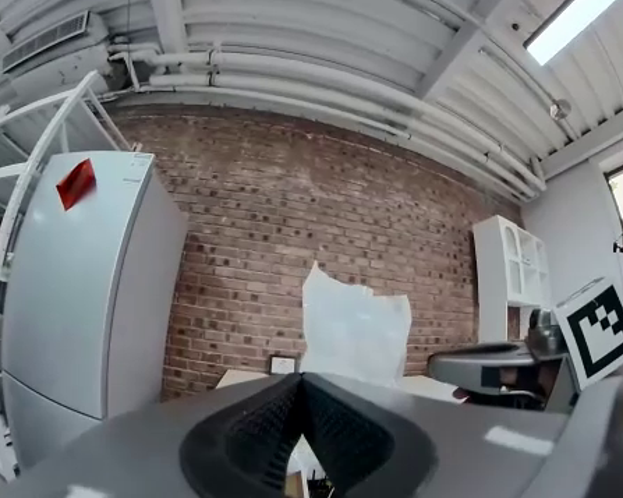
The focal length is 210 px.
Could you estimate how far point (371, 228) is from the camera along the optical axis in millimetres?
1437

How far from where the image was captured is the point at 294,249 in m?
1.260

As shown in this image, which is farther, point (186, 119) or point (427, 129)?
point (427, 129)

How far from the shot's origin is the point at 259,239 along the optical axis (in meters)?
1.228

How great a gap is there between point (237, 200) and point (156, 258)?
64.4cm

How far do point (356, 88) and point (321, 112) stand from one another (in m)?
0.343

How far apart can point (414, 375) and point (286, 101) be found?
2.137 meters

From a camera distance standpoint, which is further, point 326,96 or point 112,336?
point 326,96

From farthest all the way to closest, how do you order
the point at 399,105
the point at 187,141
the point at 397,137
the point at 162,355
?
the point at 397,137 → the point at 399,105 → the point at 187,141 → the point at 162,355

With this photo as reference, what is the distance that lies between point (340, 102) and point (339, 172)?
528 mm

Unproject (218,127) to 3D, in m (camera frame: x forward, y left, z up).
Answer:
(1.410, 0.689, 0.927)

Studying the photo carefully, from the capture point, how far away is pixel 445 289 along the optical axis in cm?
145.8

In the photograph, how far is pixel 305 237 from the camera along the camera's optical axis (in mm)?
1299

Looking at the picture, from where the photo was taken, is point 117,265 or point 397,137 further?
point 397,137

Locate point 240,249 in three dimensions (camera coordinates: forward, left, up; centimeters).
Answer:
(118.4, 41.2, 0.4)

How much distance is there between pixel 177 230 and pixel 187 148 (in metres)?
0.751

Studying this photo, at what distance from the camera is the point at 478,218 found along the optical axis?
6.001ft

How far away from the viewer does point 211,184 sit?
1.260 meters

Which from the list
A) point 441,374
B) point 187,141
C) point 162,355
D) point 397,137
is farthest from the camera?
point 397,137

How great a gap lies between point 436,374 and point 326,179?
1.438m

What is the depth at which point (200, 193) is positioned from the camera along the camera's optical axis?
1.227 m

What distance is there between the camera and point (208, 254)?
3.711ft

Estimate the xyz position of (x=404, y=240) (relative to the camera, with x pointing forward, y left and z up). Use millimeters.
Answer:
(1482, -685, 69)
